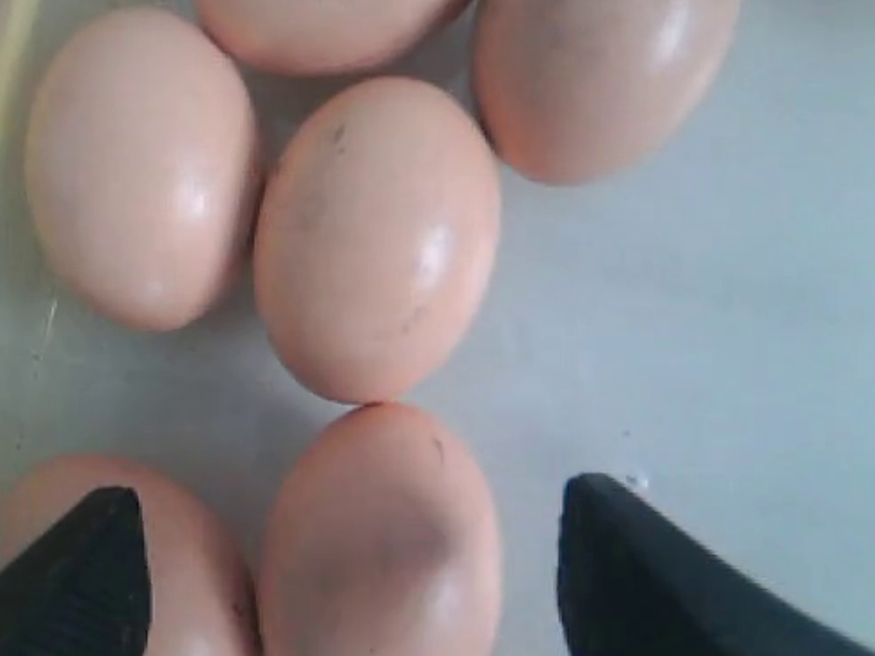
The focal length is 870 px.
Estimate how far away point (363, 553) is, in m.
0.14
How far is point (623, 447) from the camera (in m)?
0.18
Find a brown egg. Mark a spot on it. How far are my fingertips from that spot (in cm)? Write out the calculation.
Where the fingertips would meet: pixel (350, 545), depth ≈ 12.0 cm
Brown egg: pixel (379, 580), depth ≈ 13.4 cm
Ahead = object depth - fingertip depth = 13.4 - 12.0 = 1.4 cm
Right of the fingertips ≈ 0.5 cm
Down from the fingertips ≈ 0.9 cm
Total distance = √(ahead² + right² + down²) = √(1.4² + 0.5² + 0.9²) = 1.7 cm
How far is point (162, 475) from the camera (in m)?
0.16
